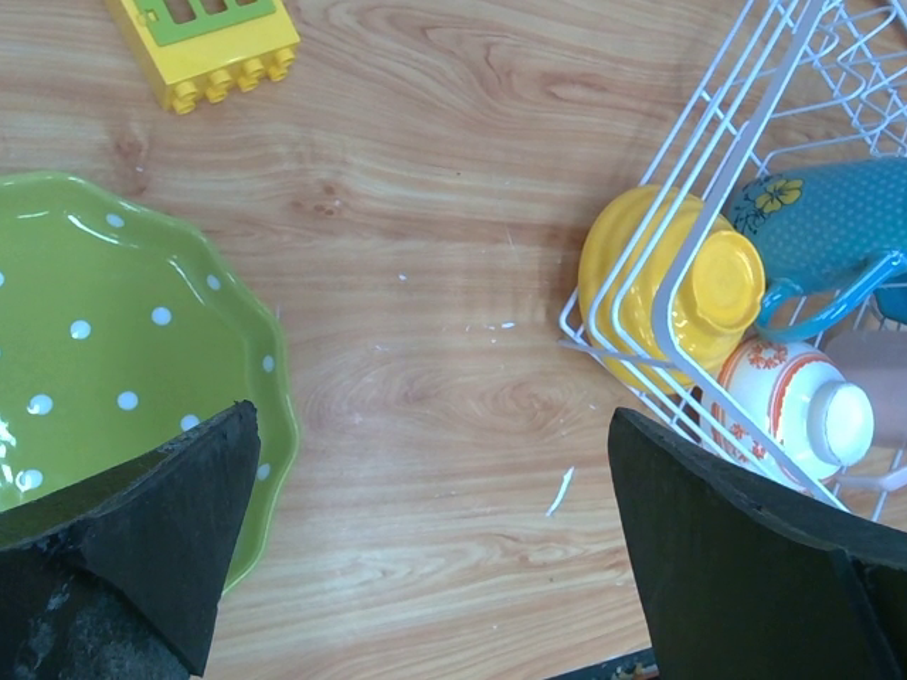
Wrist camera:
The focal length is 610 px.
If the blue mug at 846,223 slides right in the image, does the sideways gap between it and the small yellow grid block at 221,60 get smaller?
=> No
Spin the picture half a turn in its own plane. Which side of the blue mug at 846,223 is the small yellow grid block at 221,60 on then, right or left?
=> Right
